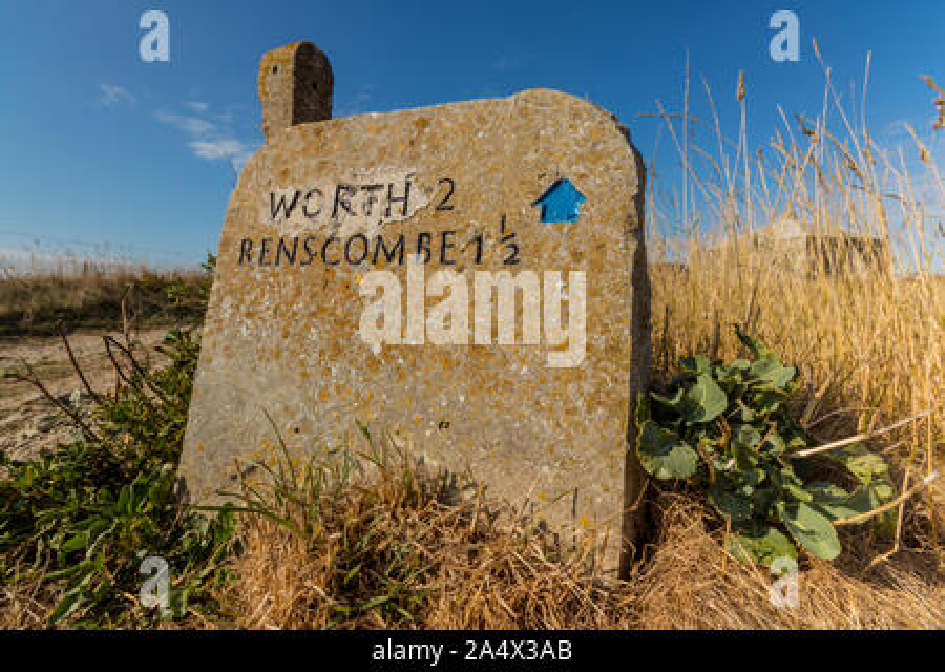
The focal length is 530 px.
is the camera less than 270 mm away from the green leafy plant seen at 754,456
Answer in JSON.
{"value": false}

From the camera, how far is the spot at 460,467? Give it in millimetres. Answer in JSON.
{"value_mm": 764}

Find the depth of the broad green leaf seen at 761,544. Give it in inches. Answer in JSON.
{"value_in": 27.4}

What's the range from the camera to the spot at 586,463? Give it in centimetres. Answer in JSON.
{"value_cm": 71.1}

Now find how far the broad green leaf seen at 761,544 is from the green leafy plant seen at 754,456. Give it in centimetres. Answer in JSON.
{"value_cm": 12.1}

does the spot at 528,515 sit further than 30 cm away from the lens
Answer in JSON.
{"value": true}

